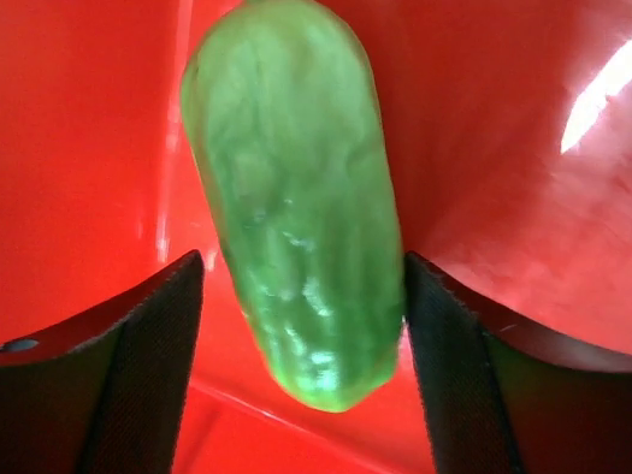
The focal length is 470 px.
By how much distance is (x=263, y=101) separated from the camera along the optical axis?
100mm

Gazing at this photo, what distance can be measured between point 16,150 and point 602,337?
0.17 meters

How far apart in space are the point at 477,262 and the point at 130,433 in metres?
0.11

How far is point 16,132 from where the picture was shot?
9.8cm

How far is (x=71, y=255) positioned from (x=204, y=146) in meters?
0.06

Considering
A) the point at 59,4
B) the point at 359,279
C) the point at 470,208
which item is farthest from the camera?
the point at 470,208

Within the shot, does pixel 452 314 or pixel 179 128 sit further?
pixel 179 128

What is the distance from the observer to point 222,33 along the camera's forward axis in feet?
0.33

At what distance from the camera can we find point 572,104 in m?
0.12

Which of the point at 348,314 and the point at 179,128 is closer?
the point at 348,314

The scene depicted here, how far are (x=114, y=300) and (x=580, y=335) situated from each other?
0.14m

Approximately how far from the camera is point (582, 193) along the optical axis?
5.04 inches

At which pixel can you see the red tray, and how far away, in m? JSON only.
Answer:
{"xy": [46, 111], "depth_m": 0.103}

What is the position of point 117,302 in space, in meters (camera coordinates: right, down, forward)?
(-0.044, 0.014, 0.100)

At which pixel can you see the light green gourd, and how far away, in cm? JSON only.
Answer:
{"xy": [291, 171], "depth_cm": 10.5}

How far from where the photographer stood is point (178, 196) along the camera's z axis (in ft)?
0.54

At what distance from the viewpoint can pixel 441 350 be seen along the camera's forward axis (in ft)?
0.30

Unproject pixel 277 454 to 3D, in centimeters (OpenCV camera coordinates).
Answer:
(-1.8, 9.7, 21.2)

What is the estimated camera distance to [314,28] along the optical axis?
98 mm
